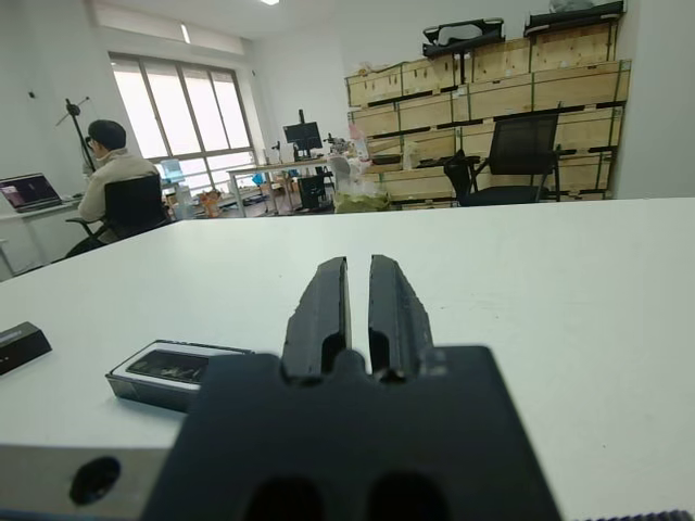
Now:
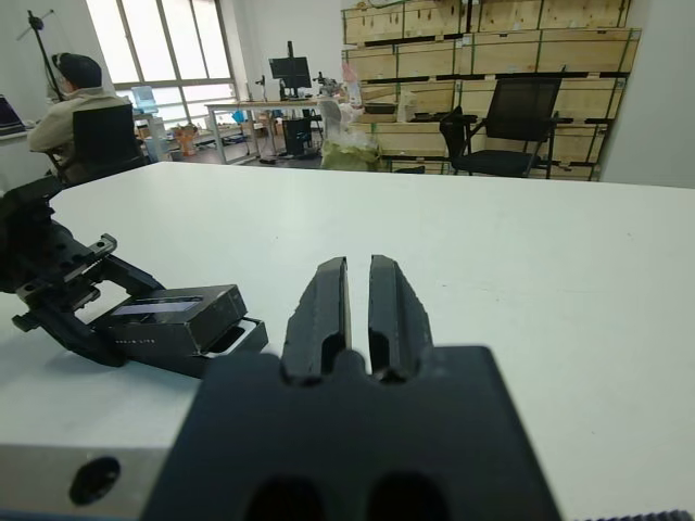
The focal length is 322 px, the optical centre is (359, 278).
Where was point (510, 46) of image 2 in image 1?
[504, 90]
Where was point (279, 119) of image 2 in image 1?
[295, 178]
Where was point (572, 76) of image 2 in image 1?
[569, 110]
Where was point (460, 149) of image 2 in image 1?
[467, 188]
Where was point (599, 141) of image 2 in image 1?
[606, 168]
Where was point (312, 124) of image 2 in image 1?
[325, 180]
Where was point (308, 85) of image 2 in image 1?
[320, 145]
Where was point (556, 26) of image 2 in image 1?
[547, 68]
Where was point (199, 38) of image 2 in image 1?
[220, 115]
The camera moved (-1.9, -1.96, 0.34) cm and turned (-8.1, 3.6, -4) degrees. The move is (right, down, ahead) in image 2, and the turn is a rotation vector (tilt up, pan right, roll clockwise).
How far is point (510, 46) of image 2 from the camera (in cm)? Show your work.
Match in image 1: (504, 90)
Lens distortion: small
Without the rotation = (504, 90) rotated by (8.1, -3.6, 4) degrees = (508, 41)
Disparity in y = 41 - 46 = -5 px, too small to triangulate
Depth by eye ≈ 208.6 cm
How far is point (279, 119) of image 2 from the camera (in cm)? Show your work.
Match in image 1: (295, 178)
Lens distortion: small
Without the rotation = (295, 178) rotated by (8.1, -3.6, 4) degrees = (279, 118)
Disparity in y = 118 - 119 = -1 px, too small to triangulate
Depth by eye ≈ 390.6 cm
